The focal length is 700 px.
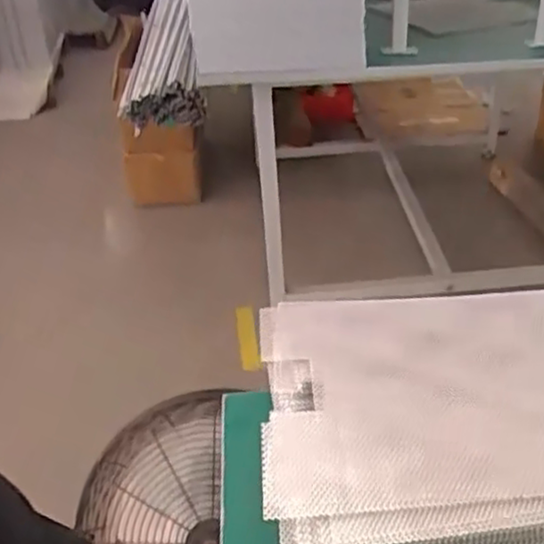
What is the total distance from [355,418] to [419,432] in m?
0.051

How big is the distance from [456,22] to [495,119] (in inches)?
40.46

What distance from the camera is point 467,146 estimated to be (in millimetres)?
2500

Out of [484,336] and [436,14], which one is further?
[436,14]

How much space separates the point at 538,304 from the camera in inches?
25.15

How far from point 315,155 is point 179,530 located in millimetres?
1709

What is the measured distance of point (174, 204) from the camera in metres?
2.581

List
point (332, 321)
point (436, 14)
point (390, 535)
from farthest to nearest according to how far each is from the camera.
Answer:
point (436, 14), point (332, 321), point (390, 535)

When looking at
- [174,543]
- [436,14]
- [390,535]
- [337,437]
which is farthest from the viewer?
[436,14]

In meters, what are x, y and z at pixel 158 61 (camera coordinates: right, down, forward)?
(-0.270, -0.506, 1.788)

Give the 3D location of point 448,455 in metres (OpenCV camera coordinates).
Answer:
(0.129, 0.134, 0.491)

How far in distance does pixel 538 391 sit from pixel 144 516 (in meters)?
0.721

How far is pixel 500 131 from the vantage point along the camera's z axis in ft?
8.948

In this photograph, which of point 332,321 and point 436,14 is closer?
point 332,321

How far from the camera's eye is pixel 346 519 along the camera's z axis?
1.471ft

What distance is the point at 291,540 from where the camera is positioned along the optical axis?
1.489 feet

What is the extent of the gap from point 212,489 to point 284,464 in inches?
23.78

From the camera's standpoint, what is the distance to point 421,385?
559 millimetres

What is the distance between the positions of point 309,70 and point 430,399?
97.2 centimetres

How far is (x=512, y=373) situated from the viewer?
1.850 ft

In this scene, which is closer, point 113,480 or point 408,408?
point 408,408

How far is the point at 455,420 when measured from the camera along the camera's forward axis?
523mm

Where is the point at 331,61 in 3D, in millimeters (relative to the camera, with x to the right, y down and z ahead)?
(117, -396, 1360)
